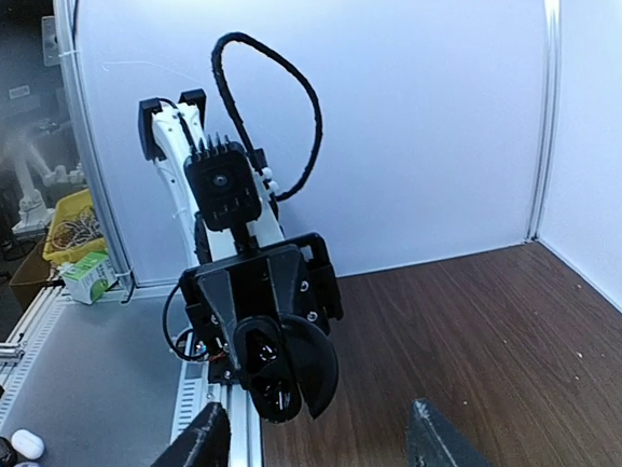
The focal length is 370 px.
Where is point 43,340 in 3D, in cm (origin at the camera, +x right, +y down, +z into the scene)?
(-56.4, 22.8, 60.8)

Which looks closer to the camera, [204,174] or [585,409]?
[204,174]

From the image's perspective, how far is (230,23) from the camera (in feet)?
1.858

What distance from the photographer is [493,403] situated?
443 mm

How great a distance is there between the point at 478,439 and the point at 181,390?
0.438 meters

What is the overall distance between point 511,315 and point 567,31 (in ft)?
2.109

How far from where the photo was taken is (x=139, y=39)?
0.550 meters

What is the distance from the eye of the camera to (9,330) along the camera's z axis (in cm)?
175.6

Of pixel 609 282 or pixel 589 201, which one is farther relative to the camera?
pixel 589 201

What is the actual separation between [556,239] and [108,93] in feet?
3.479

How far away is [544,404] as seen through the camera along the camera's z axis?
417 millimetres

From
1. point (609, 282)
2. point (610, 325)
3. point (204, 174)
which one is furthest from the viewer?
point (609, 282)

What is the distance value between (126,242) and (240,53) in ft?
1.508

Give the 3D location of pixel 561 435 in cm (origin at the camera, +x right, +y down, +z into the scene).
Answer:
(34.2, 27.9, 36.7)

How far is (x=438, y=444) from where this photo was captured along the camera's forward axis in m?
0.068

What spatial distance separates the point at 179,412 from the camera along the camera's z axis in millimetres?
475

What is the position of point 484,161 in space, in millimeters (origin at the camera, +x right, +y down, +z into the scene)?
(398, -164, 763)

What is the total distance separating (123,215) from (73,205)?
0.437 m

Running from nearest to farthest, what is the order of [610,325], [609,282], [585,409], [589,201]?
1. [585,409]
2. [610,325]
3. [609,282]
4. [589,201]

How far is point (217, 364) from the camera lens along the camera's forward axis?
21.74 inches

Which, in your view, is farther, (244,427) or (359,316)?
(359,316)

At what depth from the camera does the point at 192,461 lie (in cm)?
6.5

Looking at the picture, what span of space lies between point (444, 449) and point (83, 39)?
766 mm
